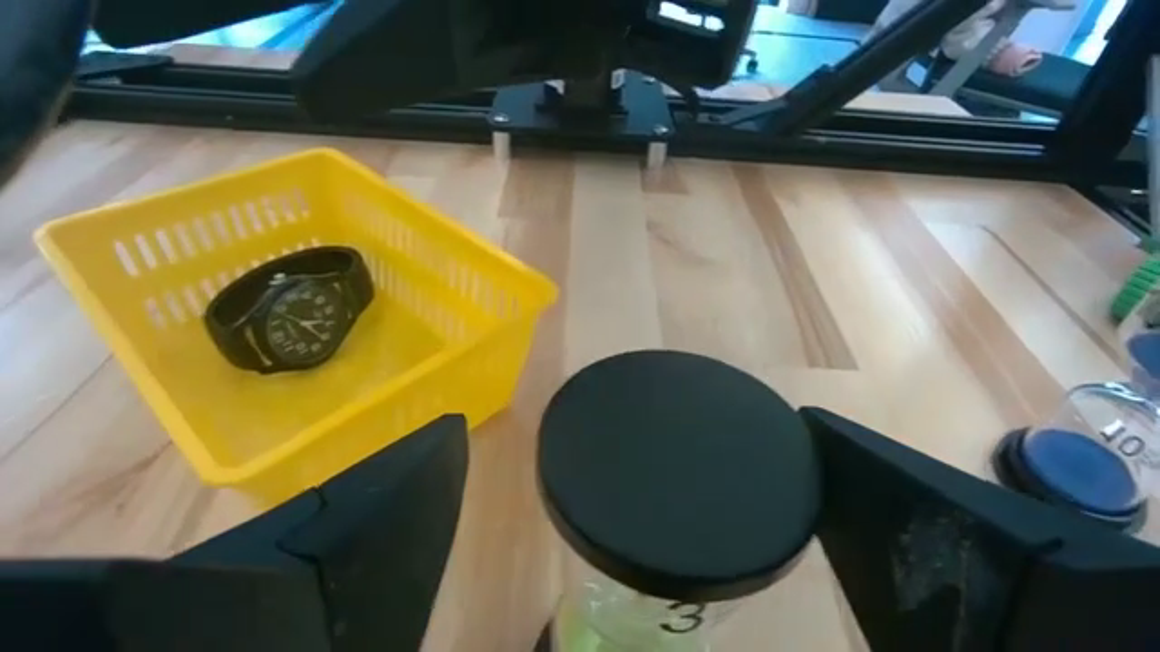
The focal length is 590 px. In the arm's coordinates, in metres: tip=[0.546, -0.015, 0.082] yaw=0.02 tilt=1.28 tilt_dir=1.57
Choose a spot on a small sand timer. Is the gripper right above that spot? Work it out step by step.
Small sand timer: pixel (675, 475)
Where the gripper would land: (638, 433)
Gap right in the image ≈ 0.003 m
Gap up in the image ≈ -0.019 m
Image right, in the arm's axes = (cos(yaw), sin(yaw)) = (cos(0.02), sin(0.02)) = (1.000, 0.020)
Image up, in the arm's axes = (-sin(yaw), cos(yaw)) = (-0.020, 1.000)
Move = gap right × image right + gap up × image up = 0.003 × (1.000, 0.020) + (-0.019) × (-0.020, 1.000) = (0.003, -0.019) m
Goal = tip + move = (0.546, -0.015) + (0.003, -0.019) = (0.549, -0.034) m
Length of the move = √(0.003² + (-0.019)²) = 0.019 m
Lined up (within 0.02 m)? 0.019 < 0.02, so yes
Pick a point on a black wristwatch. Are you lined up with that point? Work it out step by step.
Black wristwatch: pixel (292, 308)
Where the gripper would land: (638, 433)
Gap right in the image ≈ -0.119 m
Gap up in the image ≈ 0.107 m
Image right, in the arm's axes = (cos(yaw), sin(yaw)) = (cos(0.02), sin(0.02)) = (1.000, 0.020)
Image up, in the arm's axes = (-sin(yaw), cos(yaw)) = (-0.020, 1.000)
Move = gap right × image right + gap up × image up = -0.119 × (1.000, 0.020) + 0.107 × (-0.020, 1.000) = (-0.121, 0.105) m
Goal = tip + move = (0.546, -0.015) + (-0.121, 0.105) = (0.425, 0.090) m
Length of the move = √((-0.121)² + 0.105²) = 0.160 m
Lined up (within 0.02 m)? 0.160 ≥ 0.02, so no
